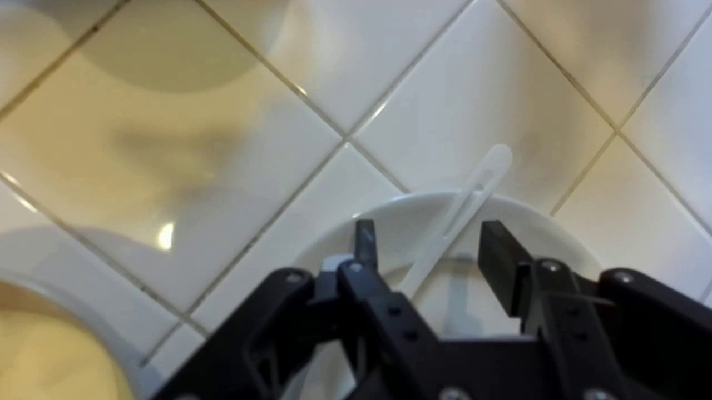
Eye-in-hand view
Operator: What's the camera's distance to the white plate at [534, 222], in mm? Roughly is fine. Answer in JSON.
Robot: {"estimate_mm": 210}
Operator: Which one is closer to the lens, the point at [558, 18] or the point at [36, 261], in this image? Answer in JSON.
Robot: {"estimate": "point at [36, 261]"}
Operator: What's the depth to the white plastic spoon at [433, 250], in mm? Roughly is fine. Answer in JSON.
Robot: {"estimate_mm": 204}
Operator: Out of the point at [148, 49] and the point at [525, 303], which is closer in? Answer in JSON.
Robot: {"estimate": "point at [525, 303]"}
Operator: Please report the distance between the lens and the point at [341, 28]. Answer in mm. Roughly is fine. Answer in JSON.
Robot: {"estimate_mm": 201}
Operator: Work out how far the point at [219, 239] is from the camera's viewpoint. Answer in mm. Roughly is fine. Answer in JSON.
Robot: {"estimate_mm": 188}
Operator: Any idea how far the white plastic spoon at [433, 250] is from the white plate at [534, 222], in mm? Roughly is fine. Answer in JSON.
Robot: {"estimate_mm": 55}
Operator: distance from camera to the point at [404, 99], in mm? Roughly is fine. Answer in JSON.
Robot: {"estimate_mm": 208}
